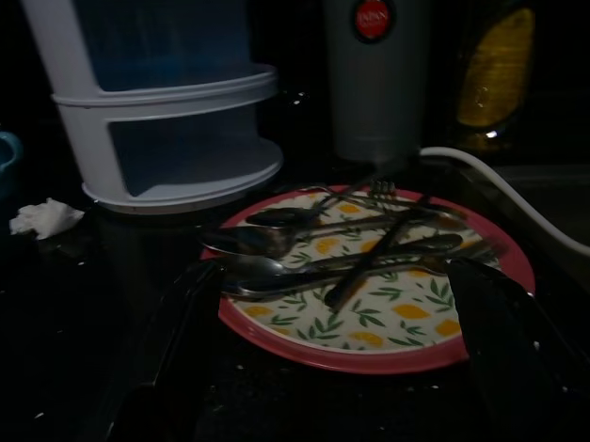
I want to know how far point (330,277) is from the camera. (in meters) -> 0.25
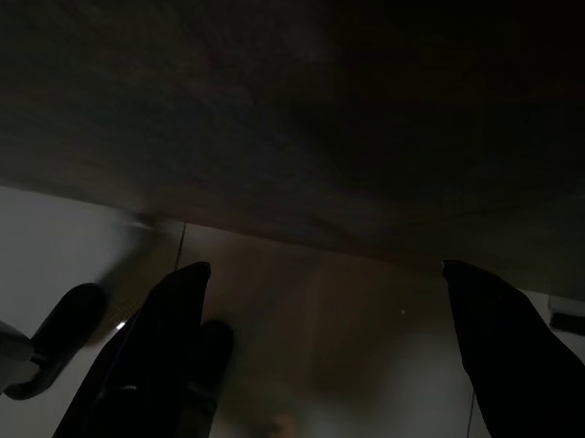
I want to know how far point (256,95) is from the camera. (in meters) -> 0.10
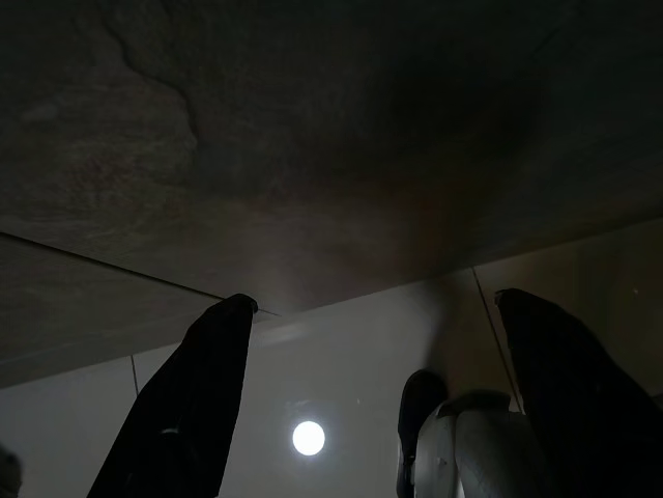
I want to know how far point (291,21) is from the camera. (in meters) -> 0.08
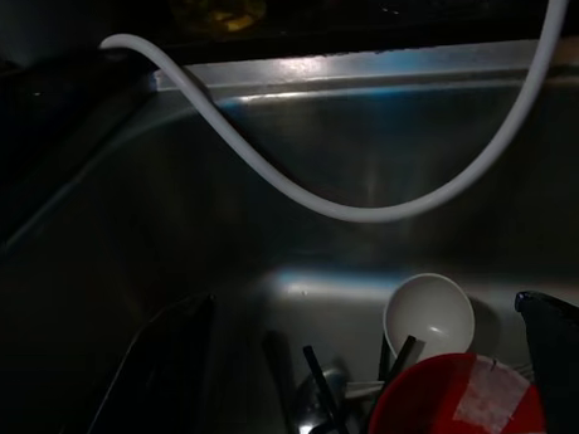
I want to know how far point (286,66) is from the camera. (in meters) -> 0.38
